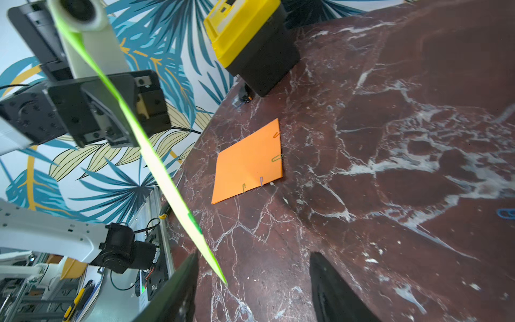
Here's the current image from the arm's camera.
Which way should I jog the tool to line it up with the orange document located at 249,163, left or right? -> left
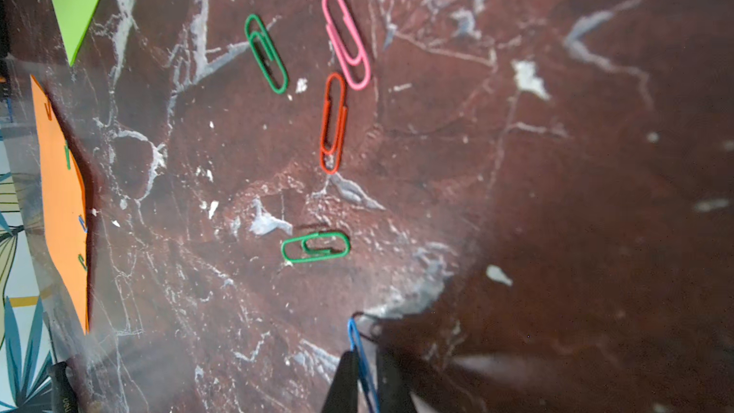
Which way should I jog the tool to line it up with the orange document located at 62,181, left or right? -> left
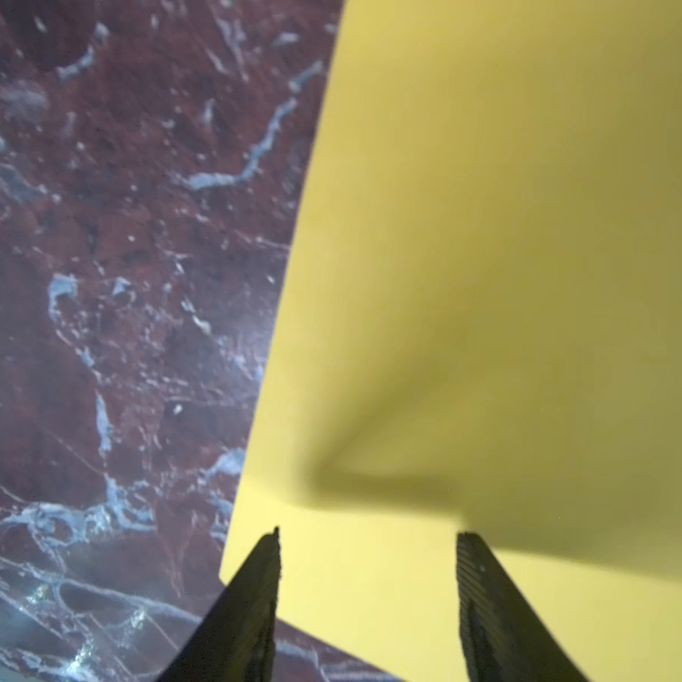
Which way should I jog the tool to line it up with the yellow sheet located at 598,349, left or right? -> right
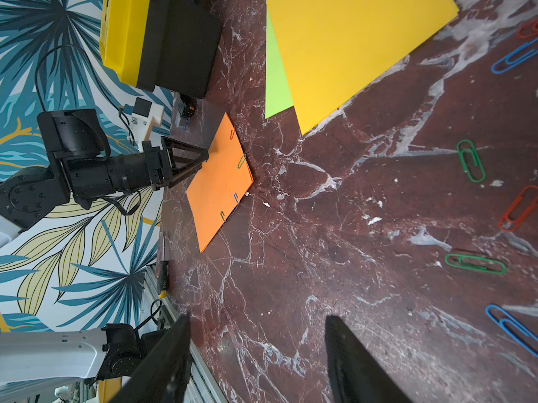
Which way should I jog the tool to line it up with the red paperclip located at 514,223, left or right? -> right
